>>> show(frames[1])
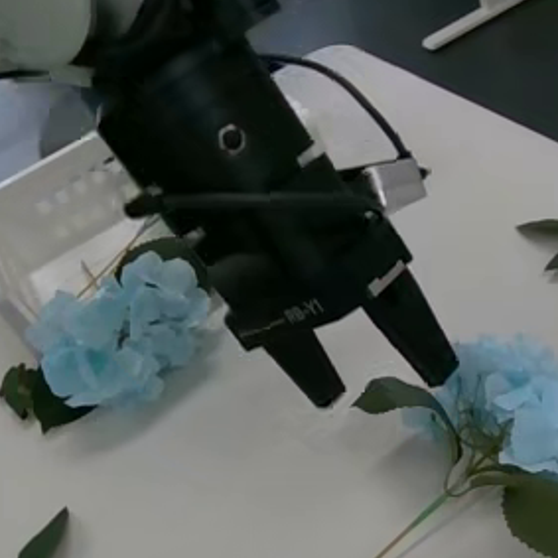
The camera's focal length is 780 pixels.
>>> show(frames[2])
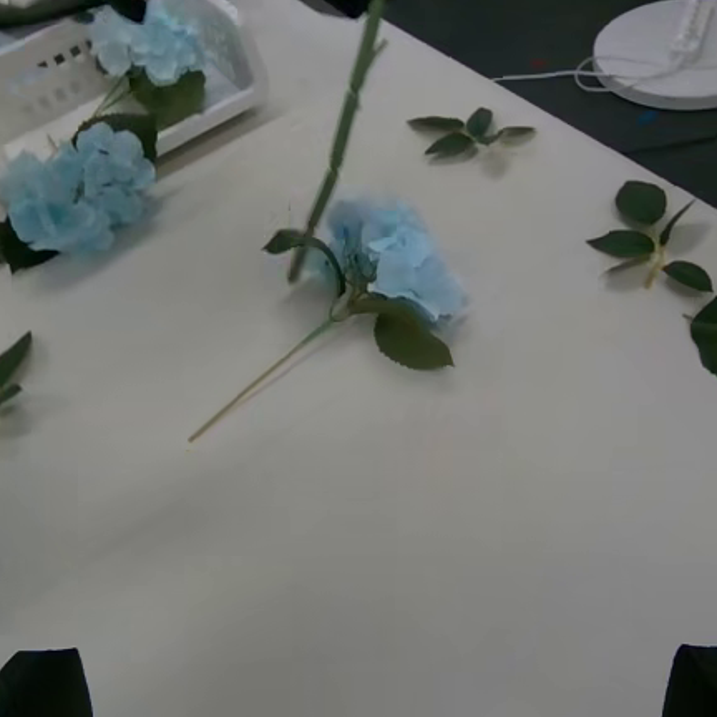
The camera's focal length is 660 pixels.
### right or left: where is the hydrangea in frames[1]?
left

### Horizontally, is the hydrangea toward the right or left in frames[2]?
left

